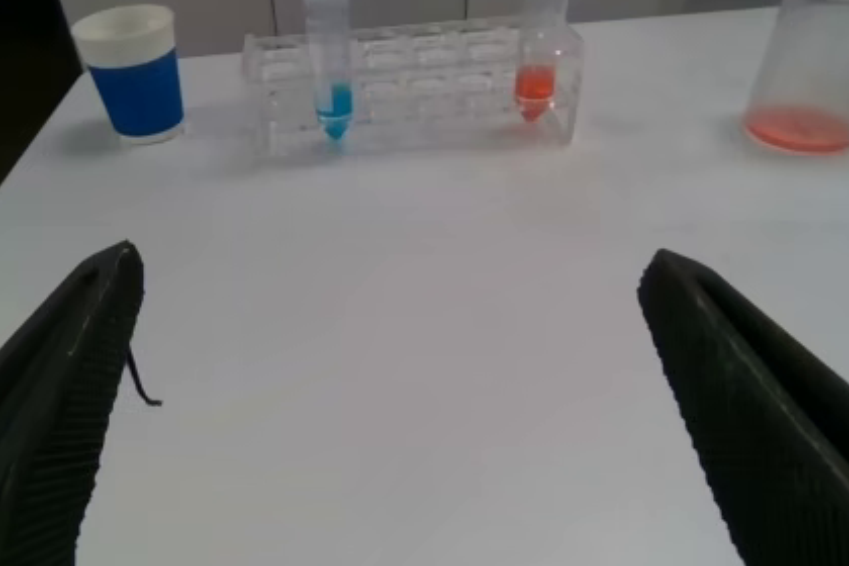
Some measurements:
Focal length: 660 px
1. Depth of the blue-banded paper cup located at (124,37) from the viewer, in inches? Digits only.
18.7
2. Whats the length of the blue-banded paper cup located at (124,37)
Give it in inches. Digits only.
4.2
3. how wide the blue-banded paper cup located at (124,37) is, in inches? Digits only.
2.5
